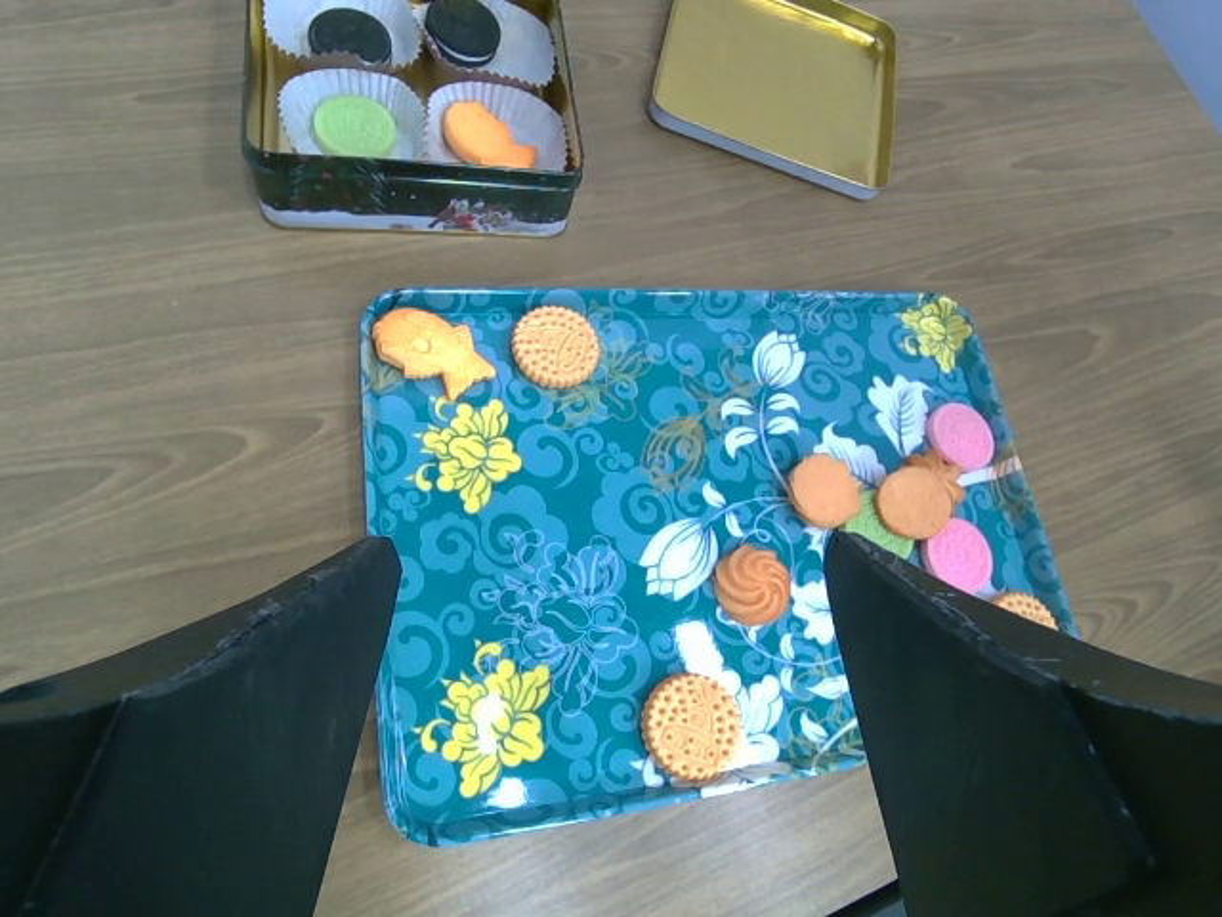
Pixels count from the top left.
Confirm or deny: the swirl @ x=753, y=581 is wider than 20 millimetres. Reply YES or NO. YES.
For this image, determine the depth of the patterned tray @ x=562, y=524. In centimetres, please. 38.1 centimetres.
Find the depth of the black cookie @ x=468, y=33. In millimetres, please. 456 millimetres.
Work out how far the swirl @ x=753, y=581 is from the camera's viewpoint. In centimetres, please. 38.2 centimetres.
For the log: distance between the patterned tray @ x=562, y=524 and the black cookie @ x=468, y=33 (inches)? 12.3 inches.
